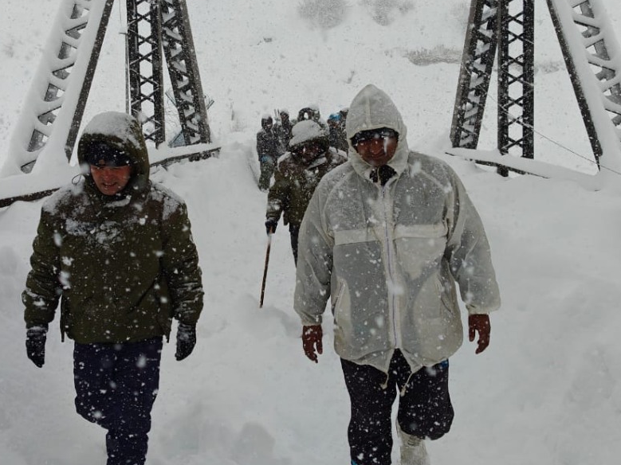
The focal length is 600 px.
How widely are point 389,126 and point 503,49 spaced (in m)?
7.62

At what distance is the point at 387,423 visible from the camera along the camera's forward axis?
116 inches

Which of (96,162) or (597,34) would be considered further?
(597,34)

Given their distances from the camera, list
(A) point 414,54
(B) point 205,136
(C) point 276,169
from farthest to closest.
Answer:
1. (A) point 414,54
2. (B) point 205,136
3. (C) point 276,169

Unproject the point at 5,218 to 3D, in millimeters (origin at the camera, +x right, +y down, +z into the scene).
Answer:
(-2335, -107, 4485)

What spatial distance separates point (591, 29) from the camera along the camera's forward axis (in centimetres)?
783

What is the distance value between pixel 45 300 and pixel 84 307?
19cm

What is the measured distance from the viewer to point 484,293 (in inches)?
115

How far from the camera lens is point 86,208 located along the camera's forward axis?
2740 mm

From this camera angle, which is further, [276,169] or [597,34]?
[597,34]

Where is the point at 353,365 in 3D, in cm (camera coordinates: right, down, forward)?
(21, 64, 292)

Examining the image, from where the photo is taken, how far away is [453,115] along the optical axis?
1094 centimetres

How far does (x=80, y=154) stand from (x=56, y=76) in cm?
447

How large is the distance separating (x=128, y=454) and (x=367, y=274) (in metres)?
1.45

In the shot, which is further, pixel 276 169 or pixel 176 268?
pixel 276 169

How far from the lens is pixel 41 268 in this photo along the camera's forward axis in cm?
276

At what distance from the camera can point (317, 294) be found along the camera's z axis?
2992 mm

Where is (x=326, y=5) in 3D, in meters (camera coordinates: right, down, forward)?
(1.14, -16.64, 44.69)

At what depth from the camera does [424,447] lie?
10.7 ft

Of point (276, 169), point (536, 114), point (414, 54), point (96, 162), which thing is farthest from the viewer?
point (414, 54)

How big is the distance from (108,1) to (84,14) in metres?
0.49

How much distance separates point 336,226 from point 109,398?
1.37 m

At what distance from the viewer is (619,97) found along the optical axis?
7368 mm
